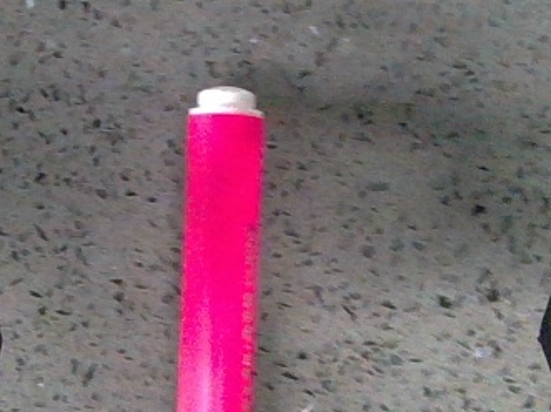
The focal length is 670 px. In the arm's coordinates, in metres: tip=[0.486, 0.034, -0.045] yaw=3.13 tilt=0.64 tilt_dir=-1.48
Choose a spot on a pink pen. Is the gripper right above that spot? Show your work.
Pink pen: at (227, 128)
Where the gripper would land: (253, 287)
Error right in the picture ≈ -0.005 m
Error up in the picture ≈ 0.031 m
Picture right, in the arm's axes = (cos(yaw), sin(yaw)) = (cos(3.13), sin(3.13)) = (-1.000, 0.012)
Picture up, in the arm's axes = (-sin(yaw), cos(yaw)) = (-0.012, -1.000)
Move = error right × picture right + error up × picture up = -0.005 × (-1.000, 0.012) + 0.031 × (-0.012, -1.000) = (0.005, -0.031) m
Goal = tip + move = (0.486, 0.034) + (0.005, -0.031) = (0.491, 0.003) m
Distance to move = √(0.005² + (-0.031)²) = 0.031 m
Lined up (within 0.02 m)? 0.031 ≥ 0.02, so no
